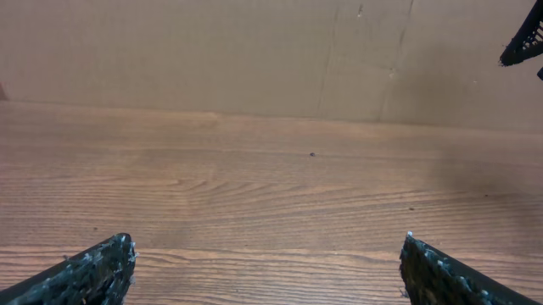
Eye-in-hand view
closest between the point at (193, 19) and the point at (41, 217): The point at (41, 217).
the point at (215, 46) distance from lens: 0.549 m.
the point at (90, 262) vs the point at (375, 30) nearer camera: The point at (90, 262).
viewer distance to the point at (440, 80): 0.609 m.
